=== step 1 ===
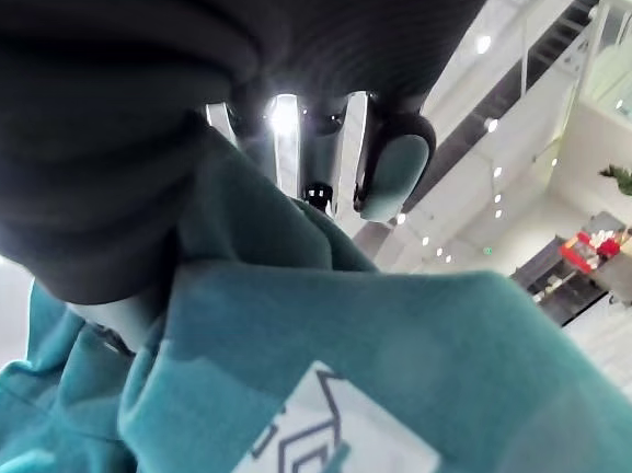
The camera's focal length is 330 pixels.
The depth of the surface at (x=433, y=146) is 10.1 cm.
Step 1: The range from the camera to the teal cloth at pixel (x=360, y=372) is 6.1 cm.
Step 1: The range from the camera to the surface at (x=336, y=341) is 6.4 cm.
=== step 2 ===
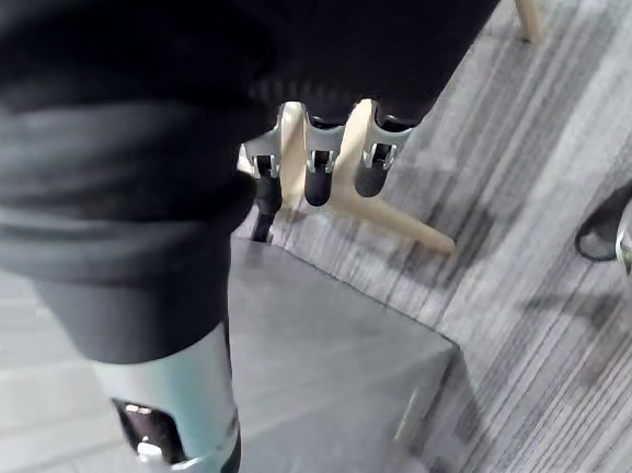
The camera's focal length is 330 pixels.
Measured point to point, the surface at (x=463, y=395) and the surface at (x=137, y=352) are 65.1 cm apart.
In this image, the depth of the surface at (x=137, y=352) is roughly 6.2 cm.
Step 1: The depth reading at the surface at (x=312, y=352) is 6.4 cm.
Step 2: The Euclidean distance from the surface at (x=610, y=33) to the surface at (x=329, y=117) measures 58.7 cm.
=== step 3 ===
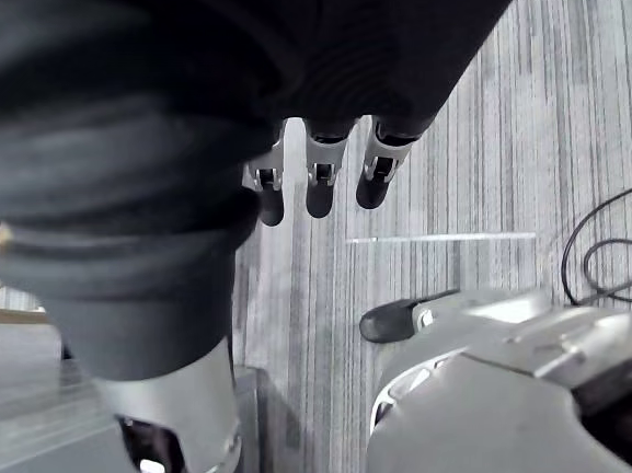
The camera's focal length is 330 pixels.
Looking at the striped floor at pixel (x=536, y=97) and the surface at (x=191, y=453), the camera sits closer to the surface at (x=191, y=453).
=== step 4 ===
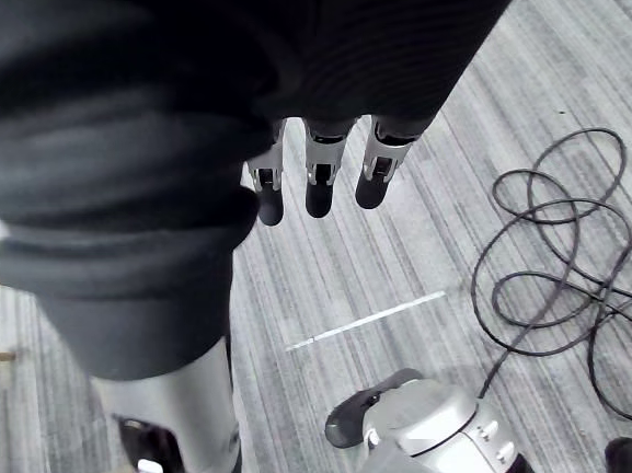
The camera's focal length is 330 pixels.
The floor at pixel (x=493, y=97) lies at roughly 63.3 cm from the camera.
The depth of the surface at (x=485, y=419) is 25.5 cm.
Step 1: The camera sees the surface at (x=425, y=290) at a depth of 6.8 cm.
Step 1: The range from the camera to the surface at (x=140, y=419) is 6.5 cm.
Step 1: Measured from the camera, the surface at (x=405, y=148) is 9.9 cm away.
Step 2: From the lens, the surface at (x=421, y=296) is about 63.4 cm away.
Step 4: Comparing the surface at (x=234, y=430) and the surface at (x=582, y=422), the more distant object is the surface at (x=582, y=422).
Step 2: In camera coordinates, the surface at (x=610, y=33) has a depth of 47.1 cm.
